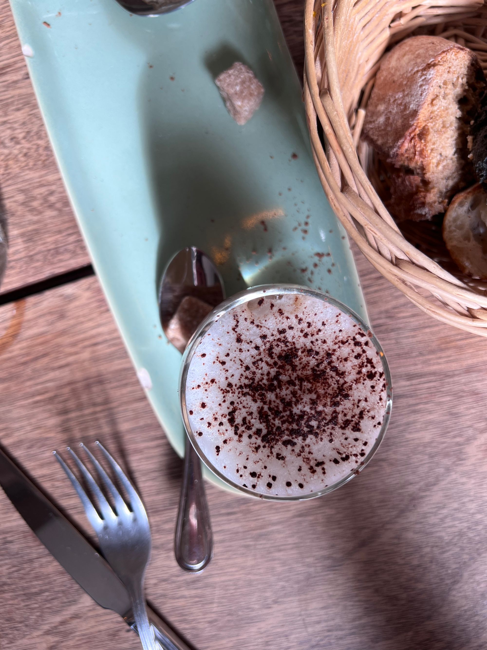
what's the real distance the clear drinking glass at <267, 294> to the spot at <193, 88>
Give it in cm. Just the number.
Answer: 10.1
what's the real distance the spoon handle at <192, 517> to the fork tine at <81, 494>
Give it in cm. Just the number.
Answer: 5.1
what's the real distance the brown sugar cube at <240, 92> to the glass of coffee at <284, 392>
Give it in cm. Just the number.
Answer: 12.5
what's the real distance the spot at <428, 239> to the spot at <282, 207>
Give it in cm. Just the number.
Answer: 6.3
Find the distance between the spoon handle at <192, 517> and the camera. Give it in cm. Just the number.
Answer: 22.7
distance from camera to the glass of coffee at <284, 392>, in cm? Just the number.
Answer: 21.1
